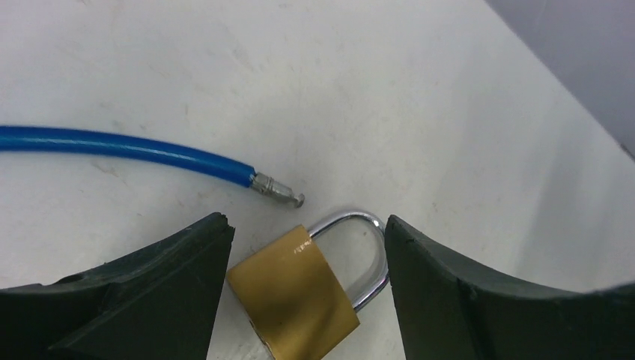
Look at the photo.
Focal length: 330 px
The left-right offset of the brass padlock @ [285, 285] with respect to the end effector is 0.4in left.
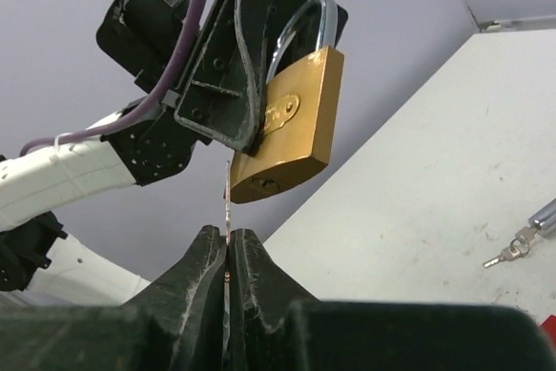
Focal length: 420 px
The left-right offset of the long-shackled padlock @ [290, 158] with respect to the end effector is 0.9in right.
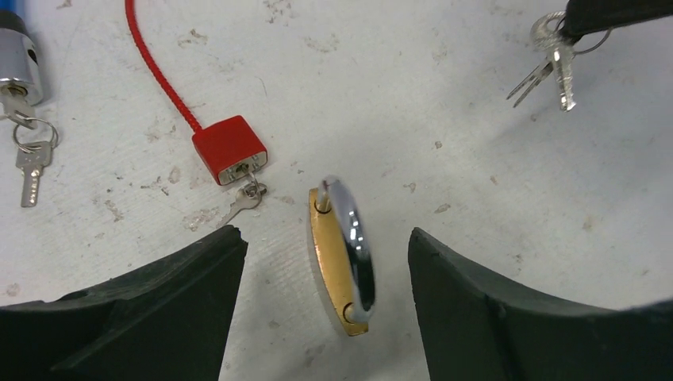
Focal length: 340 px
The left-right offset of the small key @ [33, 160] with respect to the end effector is 6.9in left.
